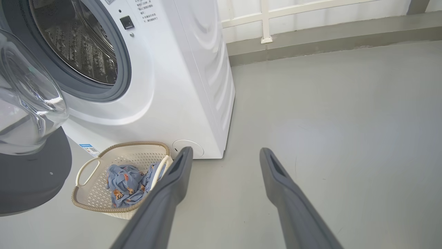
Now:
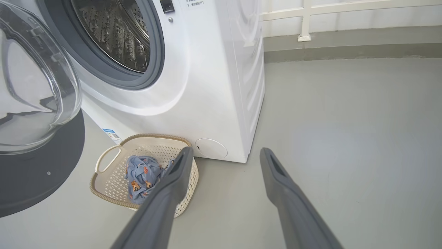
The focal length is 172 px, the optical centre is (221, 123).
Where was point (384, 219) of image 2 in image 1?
[343, 189]
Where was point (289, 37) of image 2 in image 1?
[253, 41]
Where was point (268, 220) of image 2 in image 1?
[244, 205]
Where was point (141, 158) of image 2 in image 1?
[121, 167]
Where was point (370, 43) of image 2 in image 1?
[324, 39]
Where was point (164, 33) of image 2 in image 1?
[127, 47]
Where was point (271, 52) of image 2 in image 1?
[237, 55]
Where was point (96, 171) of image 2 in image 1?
[77, 184]
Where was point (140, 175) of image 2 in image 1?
[121, 183]
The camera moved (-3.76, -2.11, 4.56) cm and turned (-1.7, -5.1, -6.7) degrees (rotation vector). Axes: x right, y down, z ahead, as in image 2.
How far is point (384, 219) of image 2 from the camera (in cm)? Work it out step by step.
In image 1: (343, 189)
Lens distortion: too large to triangulate
Depth ~ 37.6 cm
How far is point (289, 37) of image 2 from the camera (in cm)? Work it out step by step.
In image 1: (253, 41)
Lens distortion: small
With the camera's turn undone = (253, 41) rotated by (1.7, 5.1, 6.7) degrees = (280, 38)
Shift in x = 280 - 289 = -9 px, too small to triangulate
Depth ~ 111.0 cm
